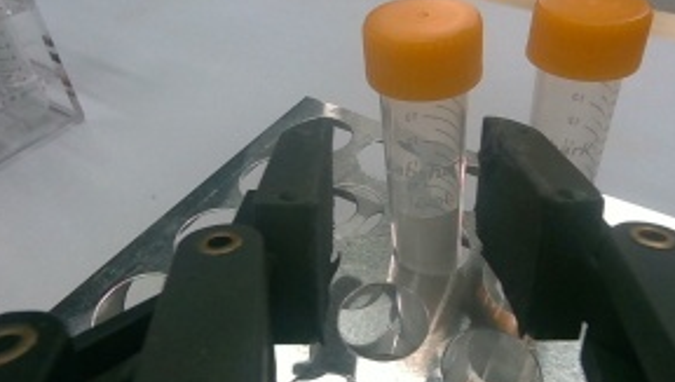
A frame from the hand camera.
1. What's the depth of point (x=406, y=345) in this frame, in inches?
Roughly 4.2 inches.
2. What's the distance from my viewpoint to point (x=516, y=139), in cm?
Roughly 8.9 centimeters.
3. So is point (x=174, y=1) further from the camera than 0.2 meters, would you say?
Yes.
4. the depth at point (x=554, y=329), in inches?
Roughly 3.4 inches.
